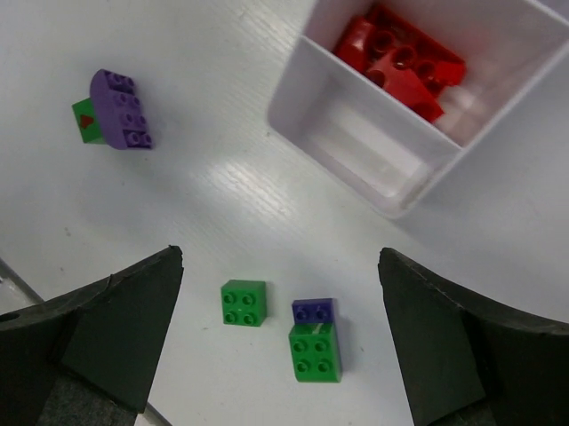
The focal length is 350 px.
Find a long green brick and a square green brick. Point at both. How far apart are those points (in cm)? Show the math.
Long green brick: pixel (315, 352), depth ≈ 25.6 cm
Square green brick: pixel (244, 303), depth ≈ 27.3 cm
Gap across the image ≈ 6.3 cm
Depth gap = 27.3 - 25.6 = 1.7 cm
Total distance = sqrt(gap across the image^2 + depth gap^2) = sqrt(6.3^2 + 1.7^2) = 6.5 cm
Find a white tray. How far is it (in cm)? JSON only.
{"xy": [356, 151], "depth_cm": 25.1}
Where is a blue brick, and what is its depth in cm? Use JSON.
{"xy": [314, 311], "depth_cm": 27.1}
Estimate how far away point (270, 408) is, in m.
0.306
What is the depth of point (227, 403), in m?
0.317
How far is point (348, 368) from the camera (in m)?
0.281
